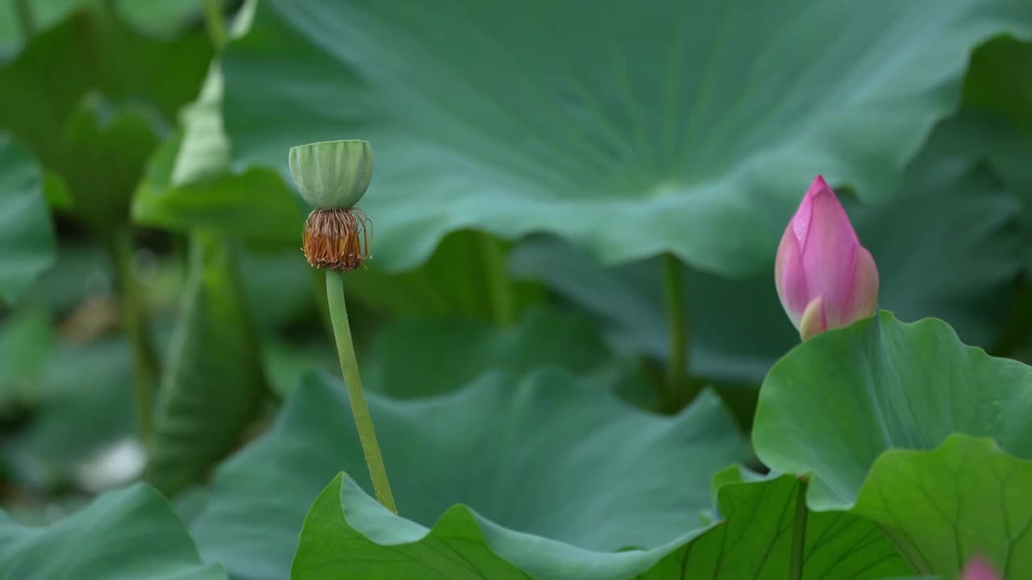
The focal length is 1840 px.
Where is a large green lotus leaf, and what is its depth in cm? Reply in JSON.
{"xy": [508, 553], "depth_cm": 116.8}
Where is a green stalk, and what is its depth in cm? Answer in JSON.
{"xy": [355, 387], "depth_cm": 118.2}
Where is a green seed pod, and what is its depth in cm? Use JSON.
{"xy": [331, 172], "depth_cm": 113.3}
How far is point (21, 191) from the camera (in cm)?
176.5
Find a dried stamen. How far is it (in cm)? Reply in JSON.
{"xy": [338, 238], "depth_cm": 114.9}
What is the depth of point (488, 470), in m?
1.63
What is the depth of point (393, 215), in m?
1.76
